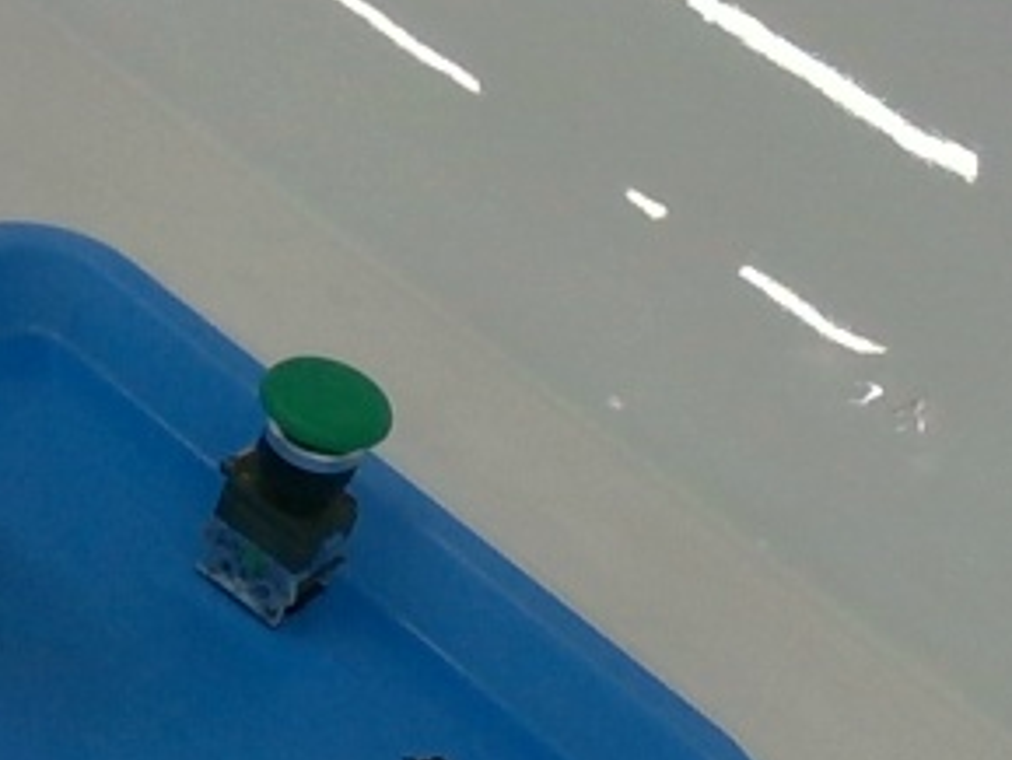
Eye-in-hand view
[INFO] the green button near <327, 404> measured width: 3.4 cm
